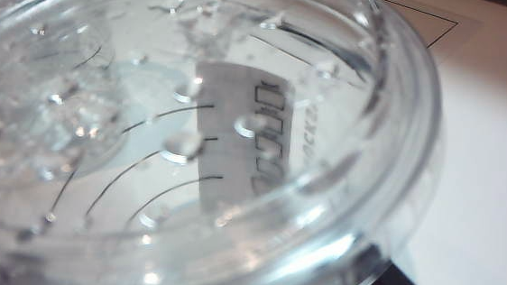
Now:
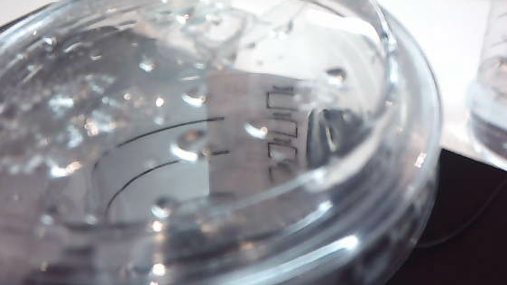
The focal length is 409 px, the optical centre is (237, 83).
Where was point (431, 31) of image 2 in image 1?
out of view
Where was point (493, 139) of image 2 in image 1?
out of view
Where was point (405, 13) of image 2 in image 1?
out of view
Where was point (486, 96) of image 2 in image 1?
out of view
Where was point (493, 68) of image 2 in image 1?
out of view
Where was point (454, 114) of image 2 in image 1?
out of view
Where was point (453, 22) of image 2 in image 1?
out of view
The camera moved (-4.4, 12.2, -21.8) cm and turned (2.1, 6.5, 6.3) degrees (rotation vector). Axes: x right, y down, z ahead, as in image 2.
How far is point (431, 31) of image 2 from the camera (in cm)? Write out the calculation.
Same point in image 1: out of view, so can't triangulate
Depth ≈ 36.9 cm
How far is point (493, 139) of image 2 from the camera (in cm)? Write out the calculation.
Same point in image 1: out of view, so can't triangulate
Depth ≈ 24.5 cm
